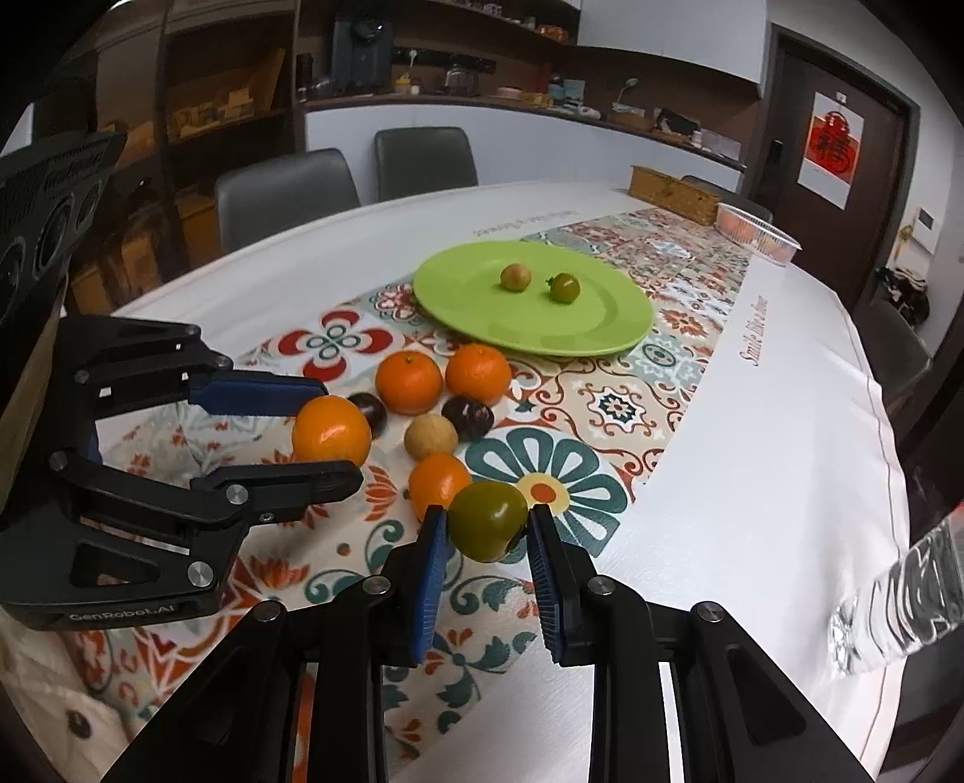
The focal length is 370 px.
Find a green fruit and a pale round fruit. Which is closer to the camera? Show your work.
Green fruit: pixel (487, 517), depth ≈ 11.2 cm
Pale round fruit: pixel (429, 433), depth ≈ 18.1 cm
Comparison: 11.2 < 18.1
Closer to the camera: green fruit
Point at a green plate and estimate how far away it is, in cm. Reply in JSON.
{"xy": [456, 283], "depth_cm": 33.0}
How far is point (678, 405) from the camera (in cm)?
24.9
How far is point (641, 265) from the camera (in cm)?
44.6
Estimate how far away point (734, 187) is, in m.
1.26
